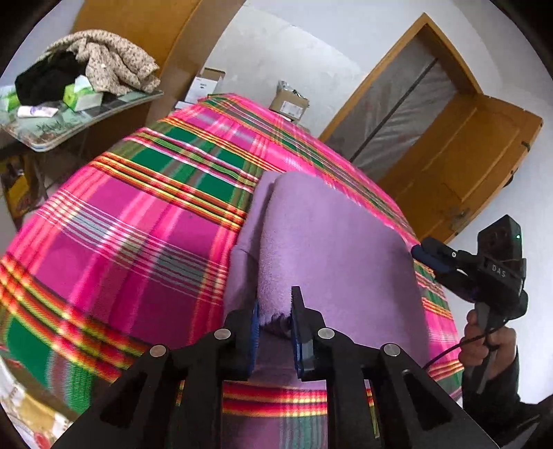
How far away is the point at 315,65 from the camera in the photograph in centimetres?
102.3

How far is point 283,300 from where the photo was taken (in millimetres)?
119

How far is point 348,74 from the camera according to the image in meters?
1.04

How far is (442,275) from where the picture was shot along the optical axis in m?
0.22

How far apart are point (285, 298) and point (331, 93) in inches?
58.43

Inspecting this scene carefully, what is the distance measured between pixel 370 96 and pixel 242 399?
6.359ft

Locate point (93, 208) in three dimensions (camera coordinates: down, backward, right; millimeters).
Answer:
(-22, -116, -137)

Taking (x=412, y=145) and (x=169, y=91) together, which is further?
(x=412, y=145)

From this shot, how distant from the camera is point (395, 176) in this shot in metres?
1.69

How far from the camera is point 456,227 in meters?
0.92

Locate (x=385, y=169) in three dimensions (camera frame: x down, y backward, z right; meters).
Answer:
(-0.665, -1.807, 1.077)

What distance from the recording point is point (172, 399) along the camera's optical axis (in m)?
0.05

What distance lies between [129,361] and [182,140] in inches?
9.80

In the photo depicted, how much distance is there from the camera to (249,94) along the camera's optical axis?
116.7cm

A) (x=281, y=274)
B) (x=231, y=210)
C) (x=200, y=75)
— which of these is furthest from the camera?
(x=200, y=75)

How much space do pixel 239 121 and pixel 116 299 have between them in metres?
0.40

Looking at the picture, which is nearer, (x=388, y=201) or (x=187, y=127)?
(x=187, y=127)

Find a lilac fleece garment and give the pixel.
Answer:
(332,249)
